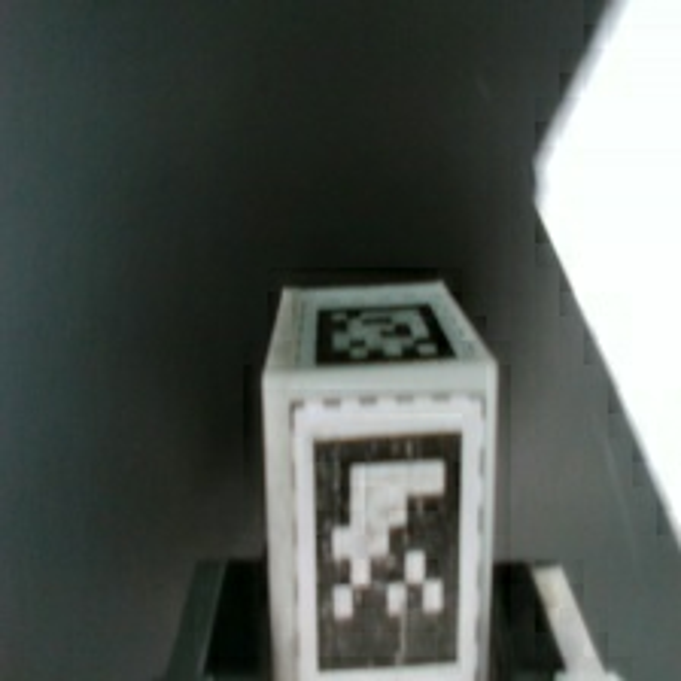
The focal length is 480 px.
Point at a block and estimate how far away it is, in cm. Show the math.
Position in the image: (378, 405)
Opposite edges: (266, 481), (490, 481)
Span in the image = 490 - 266 = 224 px
True span ≈ 2.8 cm
Distance from the camera = focal length · true span / span in the image = 480 · 2.8 / 224 = 6.0 cm
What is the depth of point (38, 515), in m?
0.090
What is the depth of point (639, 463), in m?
0.110
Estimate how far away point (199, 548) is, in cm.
9.6
